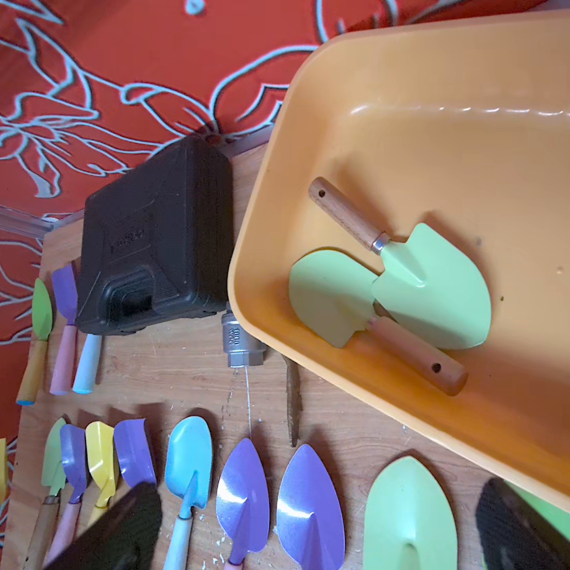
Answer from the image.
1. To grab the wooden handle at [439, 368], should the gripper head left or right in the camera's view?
right
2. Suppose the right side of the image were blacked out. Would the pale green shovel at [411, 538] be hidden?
yes
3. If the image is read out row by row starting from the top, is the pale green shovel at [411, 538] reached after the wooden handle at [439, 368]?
yes
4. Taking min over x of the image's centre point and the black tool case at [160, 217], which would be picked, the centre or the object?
the object
